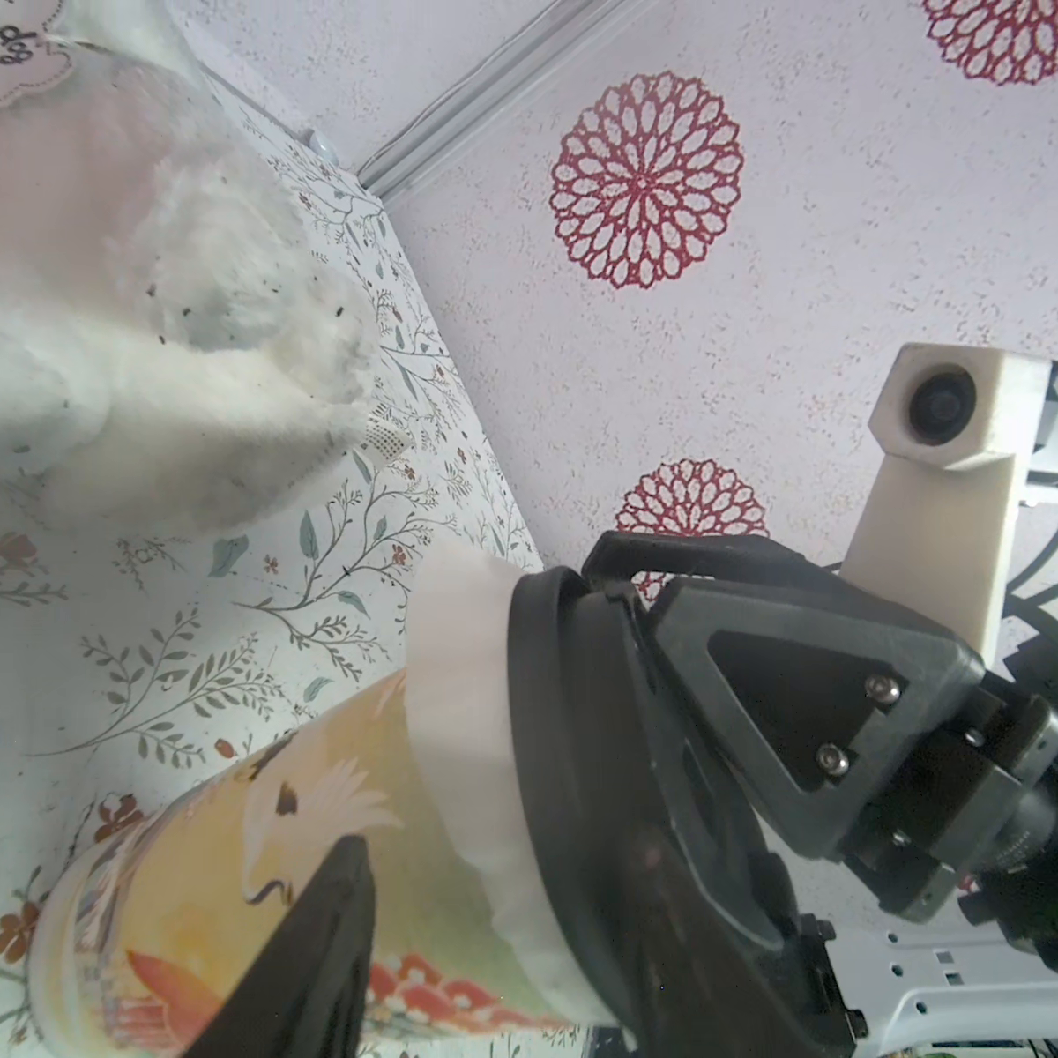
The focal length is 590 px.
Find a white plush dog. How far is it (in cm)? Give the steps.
Location: (112, 339)
Opposite edges: (44, 498), (232, 131)
Span in the image = √((232 − 44)² + (498 − 131)²) = 412 px
Actual span ≈ 12.7 cm
Depth = focal length × actual span / span in the image = 590 × 12.7 / 412 = 18.2 cm
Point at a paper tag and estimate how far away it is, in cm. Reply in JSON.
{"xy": [30, 63], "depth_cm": 18.7}
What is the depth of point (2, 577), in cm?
18.6
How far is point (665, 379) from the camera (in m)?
0.68
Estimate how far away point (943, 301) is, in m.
0.58
